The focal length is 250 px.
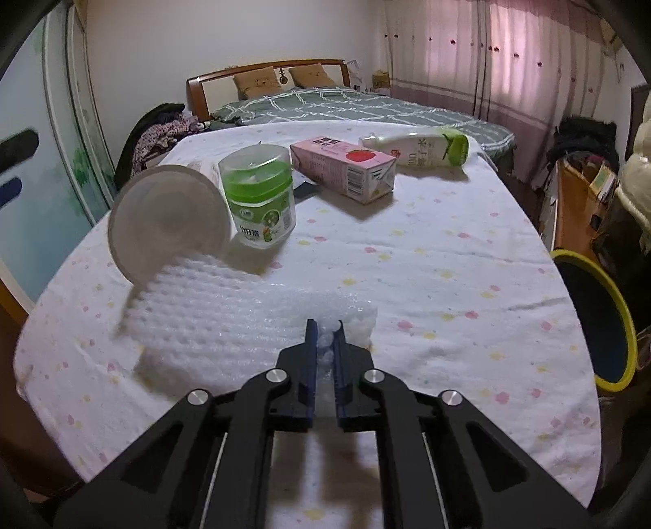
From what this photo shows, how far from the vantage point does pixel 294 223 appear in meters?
0.215

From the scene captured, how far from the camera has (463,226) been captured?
0.211m

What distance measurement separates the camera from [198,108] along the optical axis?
173.2 cm

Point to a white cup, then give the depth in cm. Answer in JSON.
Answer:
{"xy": [166, 222], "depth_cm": 15.8}

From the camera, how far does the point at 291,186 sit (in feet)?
0.622

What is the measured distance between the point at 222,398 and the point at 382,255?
0.492ft

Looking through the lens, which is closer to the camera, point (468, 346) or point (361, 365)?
point (361, 365)

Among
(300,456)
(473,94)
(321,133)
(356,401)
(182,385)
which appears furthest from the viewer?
(473,94)

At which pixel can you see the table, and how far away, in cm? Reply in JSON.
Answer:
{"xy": [447, 264], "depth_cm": 17.7}

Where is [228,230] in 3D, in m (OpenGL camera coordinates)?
(-0.072, 0.027, -0.181)

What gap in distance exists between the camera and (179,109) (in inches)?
58.86

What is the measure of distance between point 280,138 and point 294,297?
14.31 inches

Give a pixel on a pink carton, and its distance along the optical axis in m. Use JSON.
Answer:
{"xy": [345, 169], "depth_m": 0.227}

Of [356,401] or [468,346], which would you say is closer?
[356,401]

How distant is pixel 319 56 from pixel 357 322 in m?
3.222

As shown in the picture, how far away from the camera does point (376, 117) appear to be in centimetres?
135.6

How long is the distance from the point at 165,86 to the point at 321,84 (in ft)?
5.197

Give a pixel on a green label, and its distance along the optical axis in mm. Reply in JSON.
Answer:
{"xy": [262, 220], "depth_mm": 182}

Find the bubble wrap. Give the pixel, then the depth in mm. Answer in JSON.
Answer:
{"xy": [227, 321], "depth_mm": 126}

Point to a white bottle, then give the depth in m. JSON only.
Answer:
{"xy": [420, 147], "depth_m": 0.276}

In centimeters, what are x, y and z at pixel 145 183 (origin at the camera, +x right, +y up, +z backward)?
(-12.0, 5.6, -13.2)

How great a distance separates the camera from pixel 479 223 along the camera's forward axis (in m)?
0.214

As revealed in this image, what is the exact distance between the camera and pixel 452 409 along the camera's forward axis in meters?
0.058
